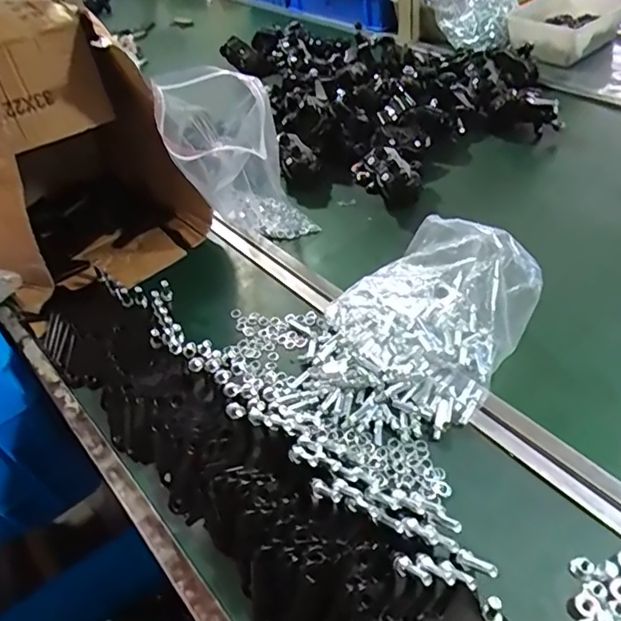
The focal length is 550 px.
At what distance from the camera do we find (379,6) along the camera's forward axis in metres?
1.298

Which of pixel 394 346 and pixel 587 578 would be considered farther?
pixel 394 346

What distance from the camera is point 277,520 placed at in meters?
0.434

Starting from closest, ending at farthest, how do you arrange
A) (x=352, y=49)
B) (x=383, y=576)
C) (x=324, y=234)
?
(x=383, y=576)
(x=324, y=234)
(x=352, y=49)

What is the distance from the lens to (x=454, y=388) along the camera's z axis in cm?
53.4

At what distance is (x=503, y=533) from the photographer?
45.0 centimetres

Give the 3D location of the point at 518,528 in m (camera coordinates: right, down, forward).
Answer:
(0.170, 0.178, 0.450)

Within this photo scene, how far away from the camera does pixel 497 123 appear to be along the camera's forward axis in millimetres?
895

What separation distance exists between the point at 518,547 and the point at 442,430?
0.380 ft

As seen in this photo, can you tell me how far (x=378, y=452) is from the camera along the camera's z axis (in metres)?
0.510

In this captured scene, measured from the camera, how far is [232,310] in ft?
2.173

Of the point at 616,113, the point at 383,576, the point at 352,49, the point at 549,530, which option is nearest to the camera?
the point at 383,576

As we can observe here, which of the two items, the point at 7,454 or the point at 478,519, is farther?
the point at 7,454

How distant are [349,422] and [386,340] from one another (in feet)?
0.321

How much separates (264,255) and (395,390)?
291 millimetres

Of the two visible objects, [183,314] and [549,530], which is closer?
[549,530]

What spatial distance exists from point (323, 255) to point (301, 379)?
222 millimetres

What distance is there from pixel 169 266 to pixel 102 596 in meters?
0.611

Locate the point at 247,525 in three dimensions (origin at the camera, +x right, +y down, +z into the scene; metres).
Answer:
(-0.050, 0.171, 0.439)

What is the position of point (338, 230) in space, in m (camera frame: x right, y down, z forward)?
(0.039, -0.111, 0.768)

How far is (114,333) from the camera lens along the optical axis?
0.649 m

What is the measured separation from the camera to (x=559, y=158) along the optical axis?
2.728ft

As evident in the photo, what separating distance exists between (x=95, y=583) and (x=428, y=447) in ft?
2.351
